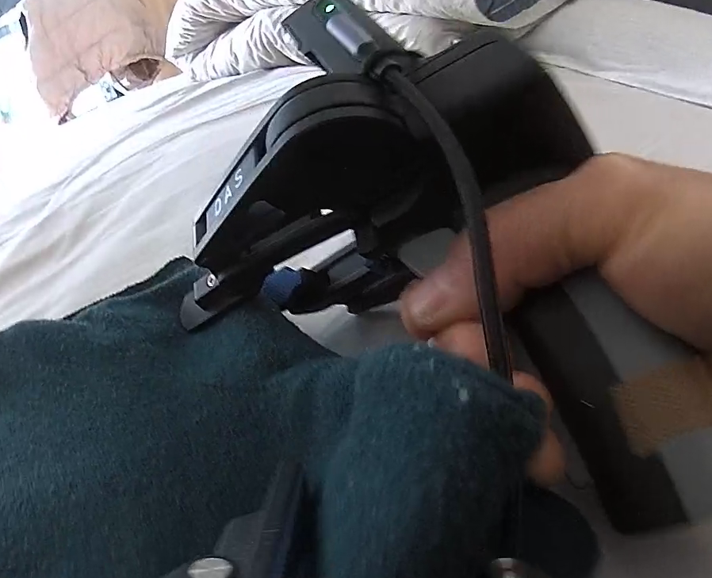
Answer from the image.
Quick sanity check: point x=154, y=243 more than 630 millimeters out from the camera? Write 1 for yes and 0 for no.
0
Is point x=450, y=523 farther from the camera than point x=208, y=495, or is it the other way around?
point x=208, y=495
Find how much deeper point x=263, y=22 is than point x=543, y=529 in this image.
941 millimeters
